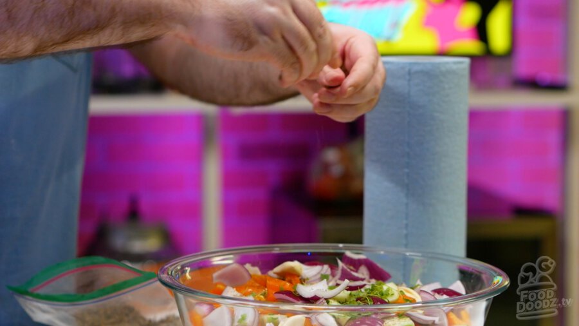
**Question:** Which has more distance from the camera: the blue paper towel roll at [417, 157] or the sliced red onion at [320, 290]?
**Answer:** The blue paper towel roll.

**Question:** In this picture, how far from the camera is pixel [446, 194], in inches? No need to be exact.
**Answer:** About 47 in.

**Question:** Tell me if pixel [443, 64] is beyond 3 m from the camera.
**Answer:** No.

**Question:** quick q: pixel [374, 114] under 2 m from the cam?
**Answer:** Yes.

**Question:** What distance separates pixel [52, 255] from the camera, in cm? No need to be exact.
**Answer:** About 133 cm.

